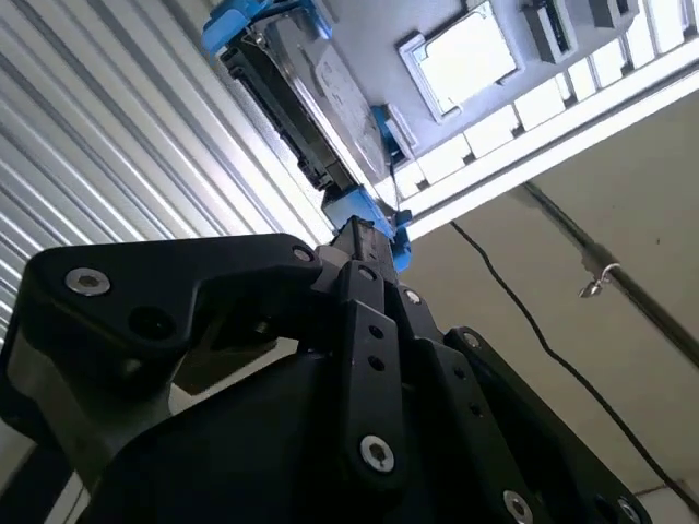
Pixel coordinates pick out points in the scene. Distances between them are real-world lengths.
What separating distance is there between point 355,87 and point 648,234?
1.356m

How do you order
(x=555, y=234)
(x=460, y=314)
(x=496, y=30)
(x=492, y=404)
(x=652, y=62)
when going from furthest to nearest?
(x=460, y=314)
(x=555, y=234)
(x=652, y=62)
(x=496, y=30)
(x=492, y=404)

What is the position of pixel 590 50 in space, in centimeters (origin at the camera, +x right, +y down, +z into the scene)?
(15.8, -13.6, 27.8)

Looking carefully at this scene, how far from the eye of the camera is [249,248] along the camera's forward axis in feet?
0.338

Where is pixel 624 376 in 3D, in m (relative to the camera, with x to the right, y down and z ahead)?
(0.990, 0.417, 1.533)

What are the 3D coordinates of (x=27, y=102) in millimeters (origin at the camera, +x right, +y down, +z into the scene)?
(-226, -111, 302)

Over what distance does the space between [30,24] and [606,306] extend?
153.7 centimetres

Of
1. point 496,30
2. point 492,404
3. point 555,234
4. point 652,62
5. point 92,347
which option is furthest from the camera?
point 555,234

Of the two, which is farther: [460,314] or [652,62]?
[460,314]

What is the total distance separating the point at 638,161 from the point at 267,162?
4.011ft

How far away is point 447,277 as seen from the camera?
1367 mm

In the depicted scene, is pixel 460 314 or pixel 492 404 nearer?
pixel 492 404

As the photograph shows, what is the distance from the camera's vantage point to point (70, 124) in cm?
31.1

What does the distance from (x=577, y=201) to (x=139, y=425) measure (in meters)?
1.371

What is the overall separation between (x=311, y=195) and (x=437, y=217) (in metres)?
0.103

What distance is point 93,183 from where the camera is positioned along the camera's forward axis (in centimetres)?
33.6

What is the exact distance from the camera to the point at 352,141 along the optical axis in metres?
0.185

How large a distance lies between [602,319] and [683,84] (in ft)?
4.250

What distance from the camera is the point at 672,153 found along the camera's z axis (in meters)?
1.165

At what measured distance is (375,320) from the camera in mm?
99

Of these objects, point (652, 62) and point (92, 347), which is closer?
point (92, 347)

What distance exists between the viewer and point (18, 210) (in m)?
0.348

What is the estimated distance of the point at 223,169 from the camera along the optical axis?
330 millimetres
